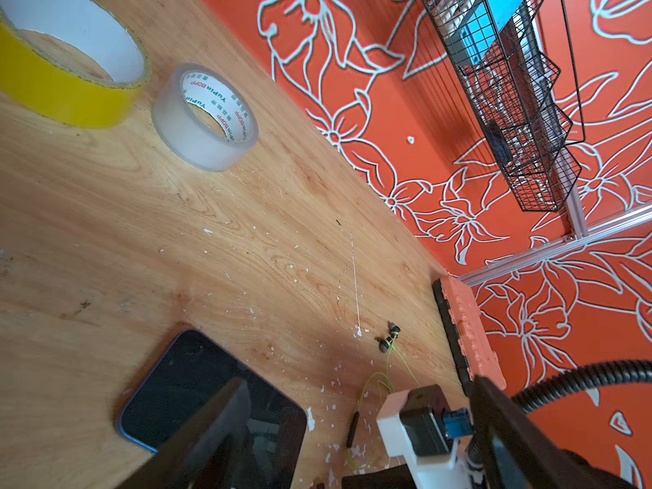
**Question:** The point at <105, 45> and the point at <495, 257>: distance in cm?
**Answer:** 100.1

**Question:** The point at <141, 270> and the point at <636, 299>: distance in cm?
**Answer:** 104.2

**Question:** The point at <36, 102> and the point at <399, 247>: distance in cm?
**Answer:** 57.6

